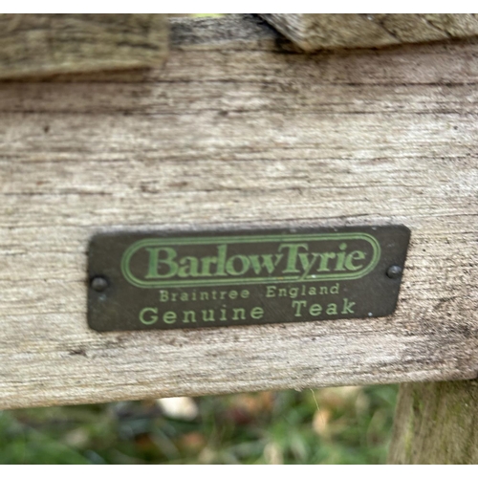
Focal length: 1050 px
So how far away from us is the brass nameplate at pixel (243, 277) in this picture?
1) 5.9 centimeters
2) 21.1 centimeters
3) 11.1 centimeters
2)
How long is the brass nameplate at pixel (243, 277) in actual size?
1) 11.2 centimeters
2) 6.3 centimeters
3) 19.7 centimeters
2)
